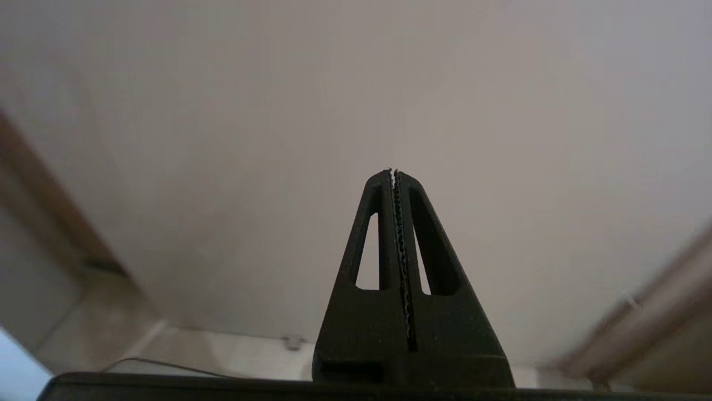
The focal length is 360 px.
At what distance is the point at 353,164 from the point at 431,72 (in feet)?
0.490

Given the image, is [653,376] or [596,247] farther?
[653,376]

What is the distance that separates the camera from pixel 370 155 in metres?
0.439

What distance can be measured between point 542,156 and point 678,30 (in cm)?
15.3

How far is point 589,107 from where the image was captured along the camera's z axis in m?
0.356

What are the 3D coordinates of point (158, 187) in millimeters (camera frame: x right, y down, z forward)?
(-295, -19, 534)

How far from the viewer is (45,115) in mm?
466

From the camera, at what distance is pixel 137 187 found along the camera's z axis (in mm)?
541

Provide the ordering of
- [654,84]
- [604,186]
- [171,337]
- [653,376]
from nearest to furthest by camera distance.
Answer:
[654,84]
[604,186]
[653,376]
[171,337]

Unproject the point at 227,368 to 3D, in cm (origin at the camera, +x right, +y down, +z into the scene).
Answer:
(-30.3, 39.6, 84.4)

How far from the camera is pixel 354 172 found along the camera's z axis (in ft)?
1.512

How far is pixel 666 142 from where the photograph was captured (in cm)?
37.1

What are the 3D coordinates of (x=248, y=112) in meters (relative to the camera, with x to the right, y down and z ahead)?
(-0.125, -0.102, 0.417)

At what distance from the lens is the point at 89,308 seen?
0.979 m

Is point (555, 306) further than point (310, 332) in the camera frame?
No

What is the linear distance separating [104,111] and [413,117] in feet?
1.247

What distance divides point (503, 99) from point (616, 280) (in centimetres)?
38.7

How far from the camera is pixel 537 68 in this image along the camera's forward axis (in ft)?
1.100

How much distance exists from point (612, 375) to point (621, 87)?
0.695 m

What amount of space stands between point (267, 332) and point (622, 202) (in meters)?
0.749

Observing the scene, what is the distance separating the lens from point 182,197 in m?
0.543

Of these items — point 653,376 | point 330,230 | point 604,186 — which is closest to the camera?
point 604,186

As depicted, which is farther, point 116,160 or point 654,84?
point 116,160
